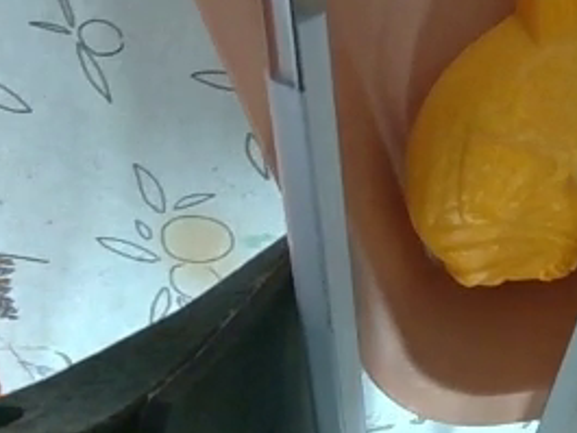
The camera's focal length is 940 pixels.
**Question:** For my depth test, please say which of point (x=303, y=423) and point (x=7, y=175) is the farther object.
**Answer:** I'd go with point (x=7, y=175).

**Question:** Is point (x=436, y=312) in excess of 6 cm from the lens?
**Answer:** yes

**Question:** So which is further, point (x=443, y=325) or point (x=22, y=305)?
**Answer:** Point (x=22, y=305) is more distant.

